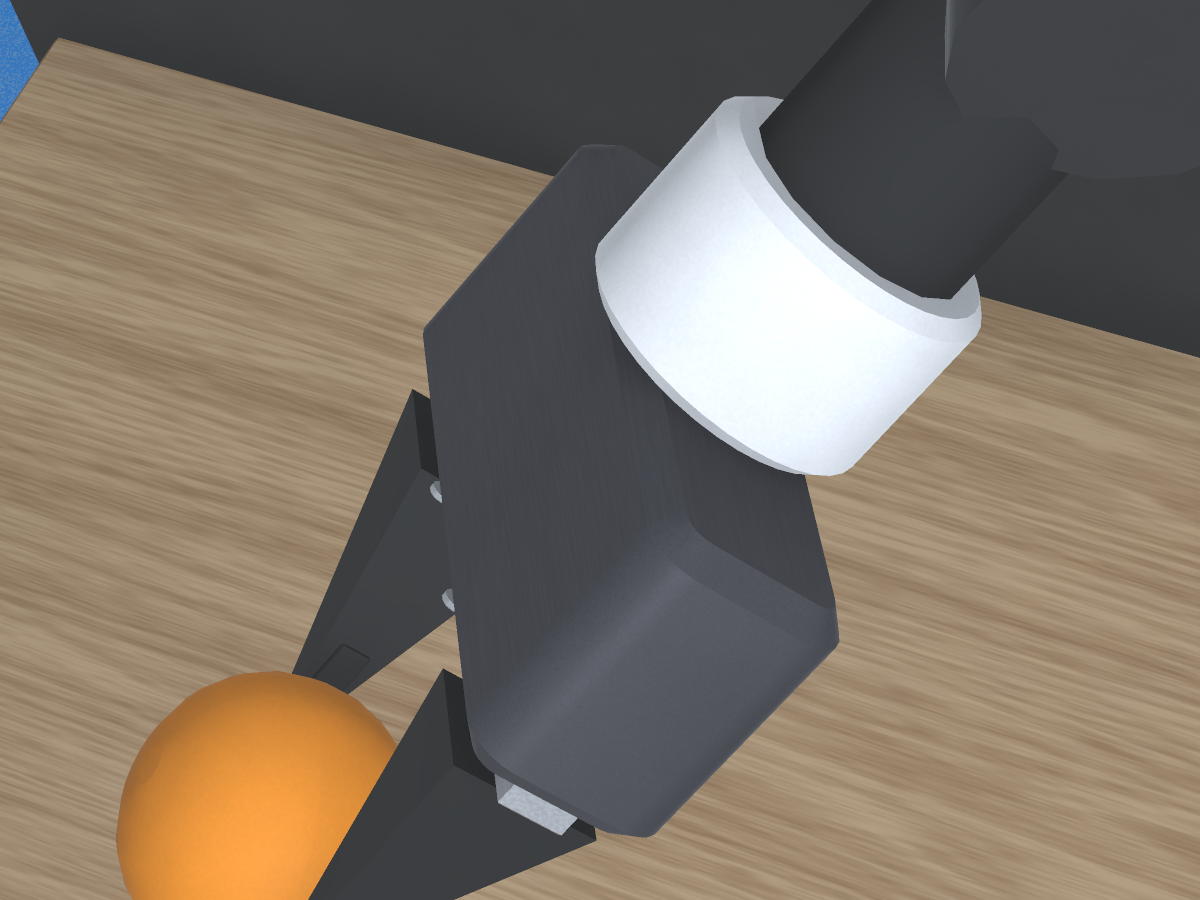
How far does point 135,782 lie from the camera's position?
764mm

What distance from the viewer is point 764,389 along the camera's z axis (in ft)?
2.257

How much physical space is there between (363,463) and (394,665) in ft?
0.199

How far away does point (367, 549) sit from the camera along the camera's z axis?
0.781 meters

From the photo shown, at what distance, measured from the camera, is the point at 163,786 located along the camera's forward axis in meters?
0.754

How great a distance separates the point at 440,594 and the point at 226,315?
0.804 feet

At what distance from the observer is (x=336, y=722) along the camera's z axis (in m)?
0.758

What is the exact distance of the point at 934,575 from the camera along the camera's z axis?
0.929m

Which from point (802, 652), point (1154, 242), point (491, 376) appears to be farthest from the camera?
point (1154, 242)

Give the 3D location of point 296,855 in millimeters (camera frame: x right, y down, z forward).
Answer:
(-57, 77, 745)

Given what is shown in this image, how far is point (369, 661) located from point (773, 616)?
0.476ft

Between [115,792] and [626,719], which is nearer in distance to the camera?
[626,719]

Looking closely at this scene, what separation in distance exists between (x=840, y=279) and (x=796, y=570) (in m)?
0.051

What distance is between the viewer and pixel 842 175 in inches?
26.77

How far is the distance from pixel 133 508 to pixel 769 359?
0.333 metres

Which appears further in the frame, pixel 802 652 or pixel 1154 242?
pixel 1154 242

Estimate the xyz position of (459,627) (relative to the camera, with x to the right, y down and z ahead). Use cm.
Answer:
(-2.5, 3.2, 70.5)

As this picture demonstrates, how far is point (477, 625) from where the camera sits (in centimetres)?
69.9

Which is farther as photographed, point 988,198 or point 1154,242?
point 1154,242

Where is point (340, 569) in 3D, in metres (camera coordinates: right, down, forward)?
(-0.052, 0.024, 0.794)

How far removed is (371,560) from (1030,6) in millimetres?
200

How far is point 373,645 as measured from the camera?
31.11 inches

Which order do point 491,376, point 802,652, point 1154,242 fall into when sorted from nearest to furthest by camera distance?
point 802,652
point 491,376
point 1154,242
